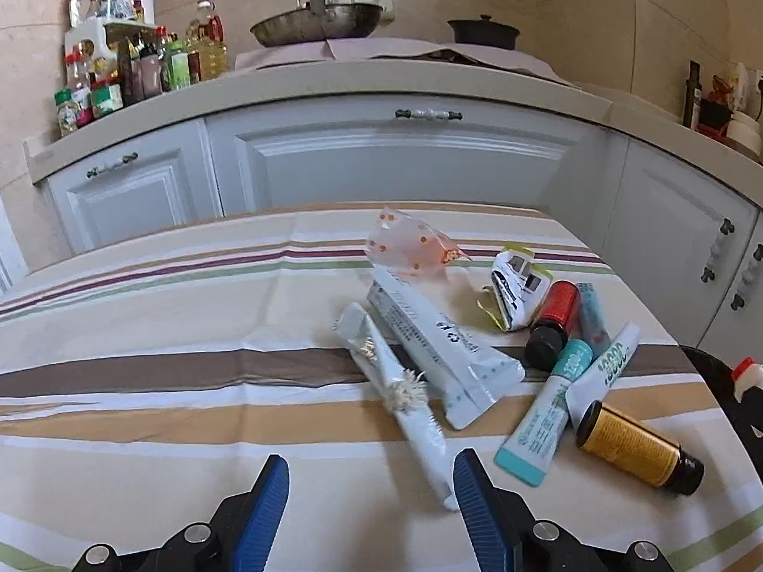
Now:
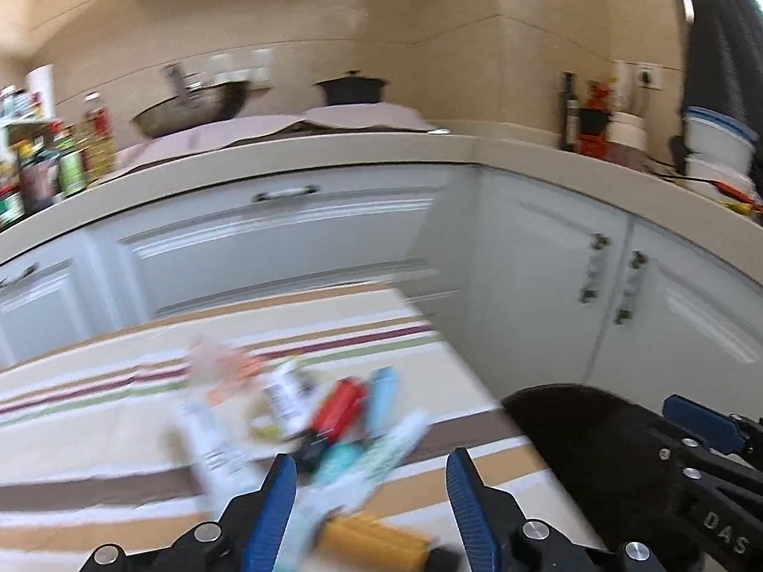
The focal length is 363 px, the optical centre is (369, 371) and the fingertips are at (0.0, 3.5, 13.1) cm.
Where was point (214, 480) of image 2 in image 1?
[453, 355]
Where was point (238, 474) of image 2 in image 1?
[479, 351]
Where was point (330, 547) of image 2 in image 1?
[592, 442]
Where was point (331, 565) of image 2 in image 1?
[581, 466]
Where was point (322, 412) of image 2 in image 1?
[553, 306]
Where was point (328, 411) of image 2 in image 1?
[558, 306]
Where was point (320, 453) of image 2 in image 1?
[561, 346]
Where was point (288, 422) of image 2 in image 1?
[515, 311]
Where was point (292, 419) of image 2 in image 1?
[518, 309]
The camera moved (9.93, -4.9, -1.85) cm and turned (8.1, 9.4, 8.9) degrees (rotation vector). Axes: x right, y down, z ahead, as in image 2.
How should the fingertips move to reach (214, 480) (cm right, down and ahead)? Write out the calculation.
Same point in image 1: (453, 355)
Lens distortion: too large to triangulate
Depth ≈ 18.4 cm
Right of the camera ≈ -8.7 cm
Down from the camera ≈ 6.1 cm
Offset = (right, down, depth) - fingertips = (-8.7, 6.1, 18.4) - (0.0, 3.5, 13.1) = (-8.7, 2.6, 5.3) cm
Would closing now pinch that exact spot? no
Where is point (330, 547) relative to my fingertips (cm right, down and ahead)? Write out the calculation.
Same point in image 1: (592, 442)
Lens distortion: too large to triangulate
Depth ≈ 16.3 cm
Right of the camera ≈ -2.0 cm
Down from the camera ≈ 8.7 cm
Offset = (right, down, depth) - fingertips = (-2.0, 8.7, 16.3) - (0.0, 3.5, 13.1) = (-2.0, 5.2, 3.2) cm
Would closing now pinch that exact spot? no
